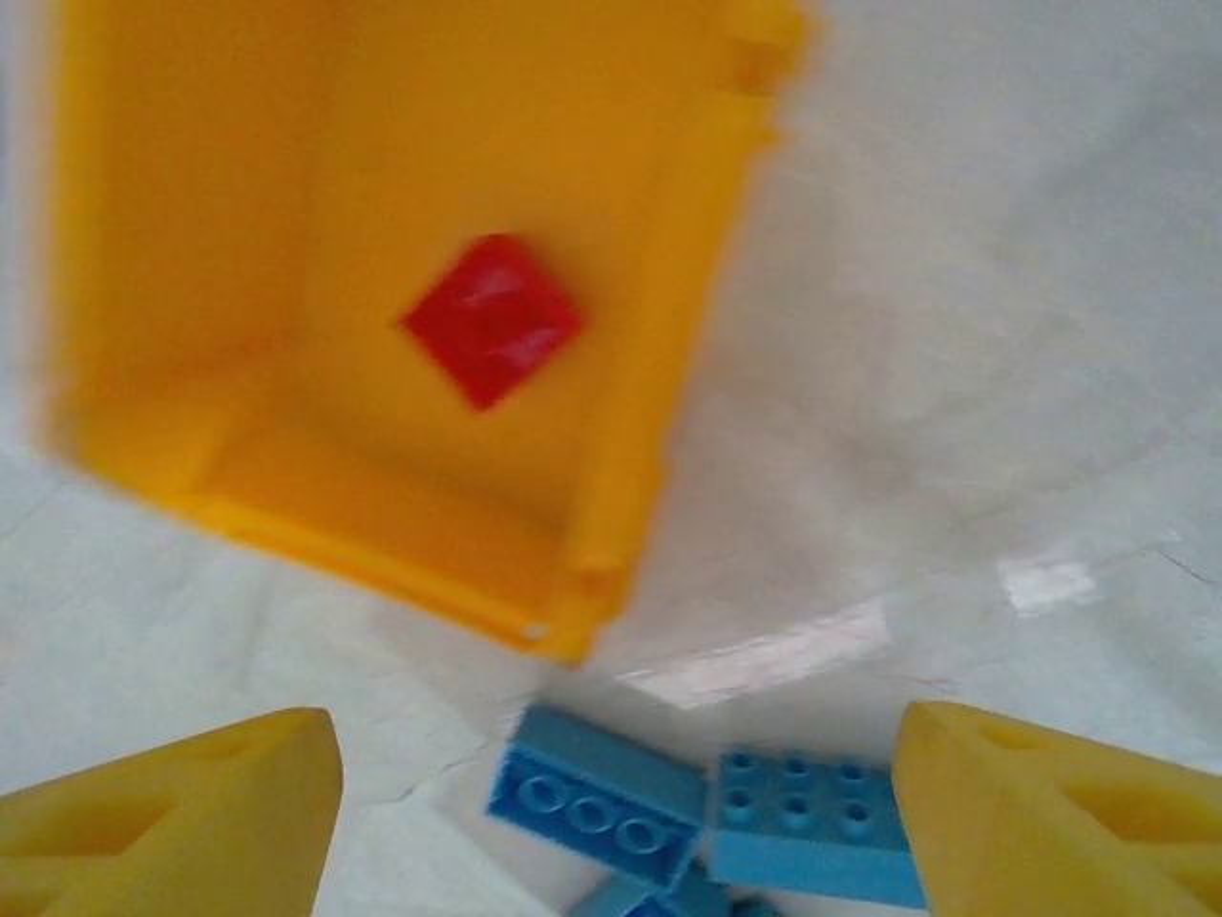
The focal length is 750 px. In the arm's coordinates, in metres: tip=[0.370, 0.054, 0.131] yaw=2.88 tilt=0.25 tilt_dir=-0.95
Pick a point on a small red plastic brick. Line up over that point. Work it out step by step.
Small red plastic brick: pixel (499, 316)
Going straight down, the gripper lands at: (697, 459)
Gap right in the picture: about -0.046 m
Gap up in the picture: about 0.041 m
Picture right, in the arm's axes = (cos(yaw), sin(yaw)) = (cos(2.88), sin(2.88)) = (-0.966, 0.259)
Picture up, in the arm's axes = (-sin(yaw), cos(yaw)) = (-0.259, -0.966)
Move = gap right * picture right + gap up * picture up = -0.046 * (-0.966, 0.259) + 0.041 * (-0.259, -0.966) = (0.034, -0.052) m
Target = tip + move = (0.370, 0.054) + (0.034, -0.052) = (0.404, 0.002) m
Length of the move = sqrt(0.034^2 + (-0.052)^2) = 0.062 m
Already lined up (within 0.02 m)? 0.062 >= 0.02, so no
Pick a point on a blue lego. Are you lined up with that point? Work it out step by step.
Blue lego: pixel (583, 788)
Going straight down, the gripper lands at: (697, 459)
Gap right in the picture: about -0.032 m
Gap up in the picture: about -0.103 m
Picture right, in the arm's axes = (cos(yaw), sin(yaw)) = (cos(2.88), sin(2.88)) = (-0.966, 0.259)
Picture up, in the arm's axes = (-sin(yaw), cos(yaw)) = (-0.259, -0.966)
Move = gap right * picture right + gap up * picture up = -0.032 * (-0.966, 0.259) + (-0.103) * (-0.259, -0.966) = (0.058, 0.091) m
Target = tip + move = (0.370, 0.054) + (0.058, 0.091) = (0.428, 0.145) m
Length of the move = sqrt(0.058^2 + 0.091^2) = 0.108 m
Lined up (within 0.02 m)? 0.108 >= 0.02, so no
